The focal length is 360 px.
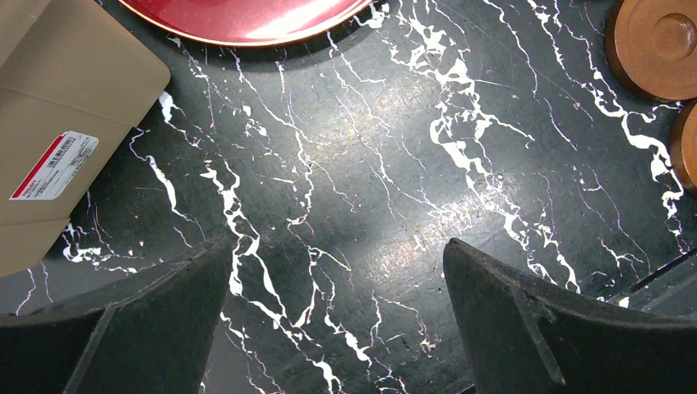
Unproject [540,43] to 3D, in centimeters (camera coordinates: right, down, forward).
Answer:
(17.2, -13.6, 30.5)

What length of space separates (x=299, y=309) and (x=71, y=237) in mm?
202

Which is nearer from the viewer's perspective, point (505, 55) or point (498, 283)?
point (498, 283)

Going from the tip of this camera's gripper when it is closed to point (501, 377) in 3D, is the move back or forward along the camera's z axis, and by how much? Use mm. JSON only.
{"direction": "back", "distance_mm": 54}

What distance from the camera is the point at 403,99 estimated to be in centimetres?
30.3

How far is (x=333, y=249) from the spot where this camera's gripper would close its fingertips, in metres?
0.16

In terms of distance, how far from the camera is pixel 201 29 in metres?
0.29

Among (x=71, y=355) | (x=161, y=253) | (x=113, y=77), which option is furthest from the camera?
(x=161, y=253)

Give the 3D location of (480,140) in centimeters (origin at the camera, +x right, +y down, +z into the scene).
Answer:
(11.9, -5.1, 30.5)

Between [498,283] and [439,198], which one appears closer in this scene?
[498,283]

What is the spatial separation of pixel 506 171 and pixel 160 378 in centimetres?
29.5

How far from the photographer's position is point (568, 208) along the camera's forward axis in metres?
0.31

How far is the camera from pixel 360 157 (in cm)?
30.3

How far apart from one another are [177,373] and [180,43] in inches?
11.09

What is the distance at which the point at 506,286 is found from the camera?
0.09 metres

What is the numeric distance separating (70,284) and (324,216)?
0.22m

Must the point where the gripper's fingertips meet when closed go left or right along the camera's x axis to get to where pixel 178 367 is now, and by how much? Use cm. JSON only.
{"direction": "left", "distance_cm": 4.5}

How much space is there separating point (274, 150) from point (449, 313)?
0.21 meters

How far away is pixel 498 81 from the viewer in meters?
0.30

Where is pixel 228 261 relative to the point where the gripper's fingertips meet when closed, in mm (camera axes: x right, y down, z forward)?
(-46, 8, 1)

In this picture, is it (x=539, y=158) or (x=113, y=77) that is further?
(x=539, y=158)

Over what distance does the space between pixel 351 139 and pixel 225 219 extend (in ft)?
0.41

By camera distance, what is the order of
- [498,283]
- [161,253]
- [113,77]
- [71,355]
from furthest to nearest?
[161,253]
[113,77]
[498,283]
[71,355]

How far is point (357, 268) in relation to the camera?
0.30 m

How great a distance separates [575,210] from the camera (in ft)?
1.01

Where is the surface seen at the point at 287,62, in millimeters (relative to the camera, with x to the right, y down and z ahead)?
(-46, -116, 299)

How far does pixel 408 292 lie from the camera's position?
0.31 metres
